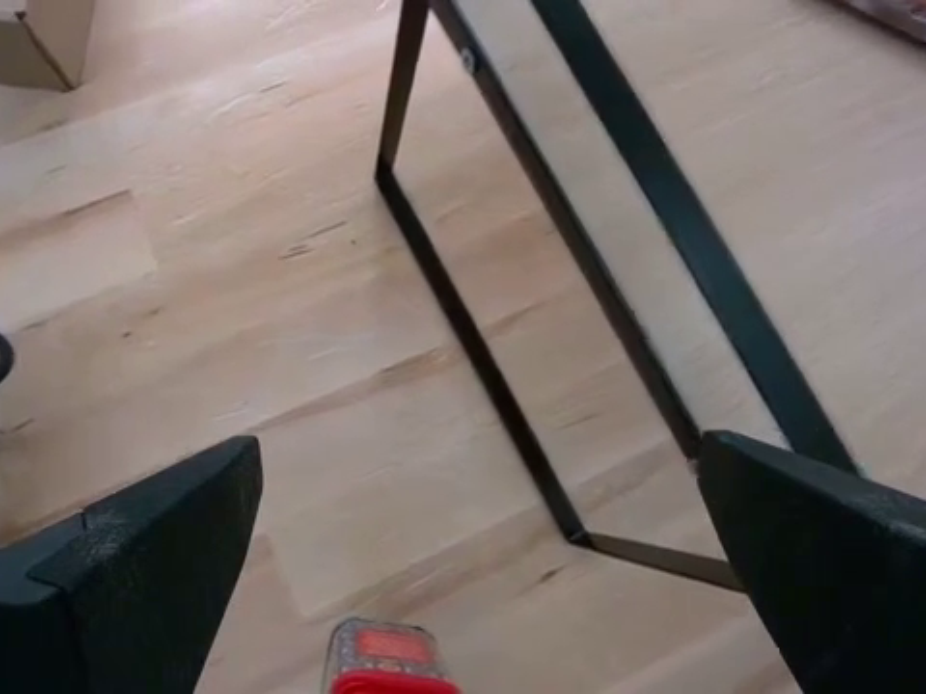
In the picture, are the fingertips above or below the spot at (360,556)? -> Above.
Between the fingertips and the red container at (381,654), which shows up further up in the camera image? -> The fingertips.
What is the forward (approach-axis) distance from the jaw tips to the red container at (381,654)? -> About 8 centimeters.
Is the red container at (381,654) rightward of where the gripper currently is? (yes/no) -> No.
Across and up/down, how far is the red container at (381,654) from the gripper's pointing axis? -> 2 centimeters left, then 12 centimeters down.
